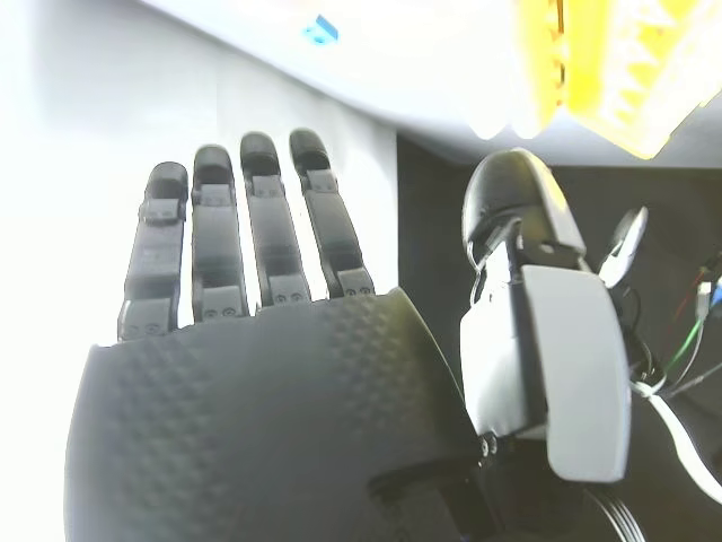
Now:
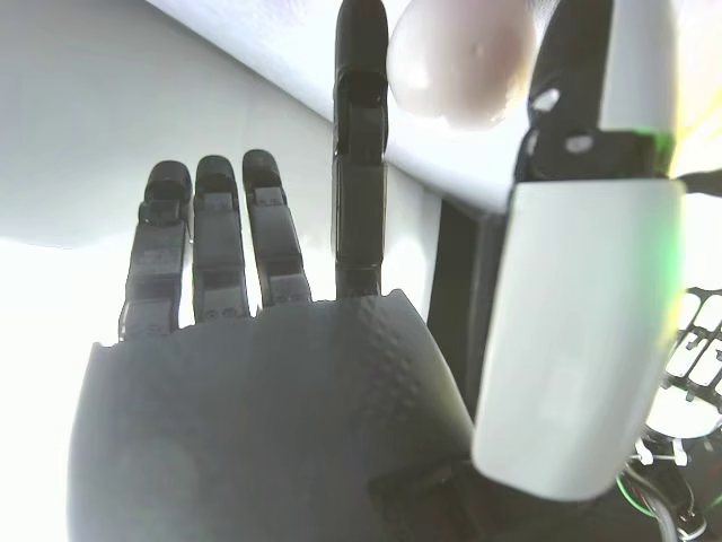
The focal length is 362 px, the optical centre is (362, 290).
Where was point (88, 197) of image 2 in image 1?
[130, 113]
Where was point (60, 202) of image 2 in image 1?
[115, 116]
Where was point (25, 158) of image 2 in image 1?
[94, 90]
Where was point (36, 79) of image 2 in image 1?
[94, 45]
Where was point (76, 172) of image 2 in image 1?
[121, 98]
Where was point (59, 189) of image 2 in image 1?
[113, 108]
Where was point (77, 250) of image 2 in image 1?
[127, 145]
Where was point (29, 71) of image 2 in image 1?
[91, 41]
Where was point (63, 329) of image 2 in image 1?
[124, 193]
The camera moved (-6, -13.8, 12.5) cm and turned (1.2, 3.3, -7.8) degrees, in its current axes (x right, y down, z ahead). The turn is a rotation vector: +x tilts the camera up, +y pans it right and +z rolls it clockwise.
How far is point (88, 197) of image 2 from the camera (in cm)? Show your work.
Same point in image 1: (130, 113)
Lens distortion: too large to triangulate
Depth by eye ≈ 19.6 cm
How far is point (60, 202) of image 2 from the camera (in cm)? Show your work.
Same point in image 1: (115, 116)
Lens distortion: too large to triangulate
Depth by eye ≈ 18.6 cm
